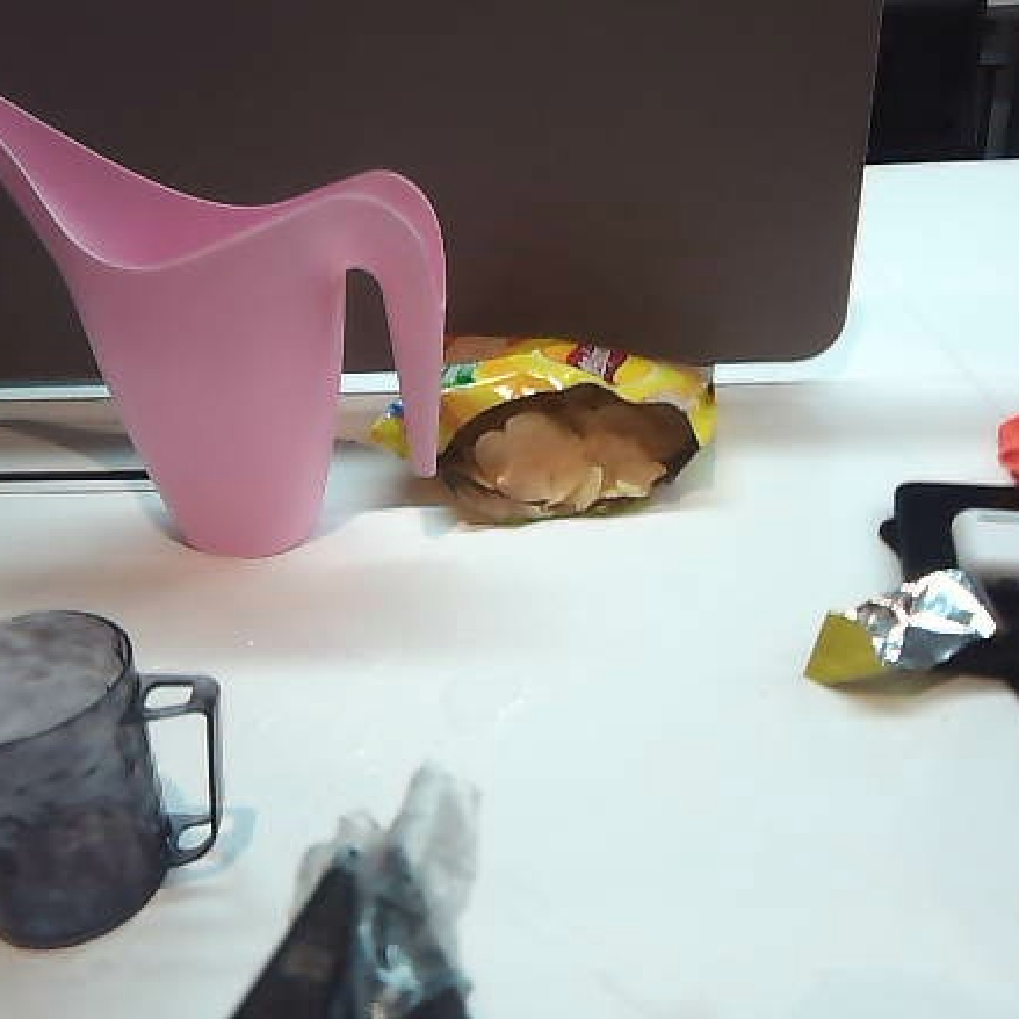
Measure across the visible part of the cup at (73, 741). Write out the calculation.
True span: about 12.0 cm
Endpoints: (23, 615), (141, 908)
Apparent span = sqrt((141 - 23)^2 + (908 - 615)^2) = 316 px
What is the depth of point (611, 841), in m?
0.418
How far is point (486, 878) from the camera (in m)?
0.407
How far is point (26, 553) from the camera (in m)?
0.643
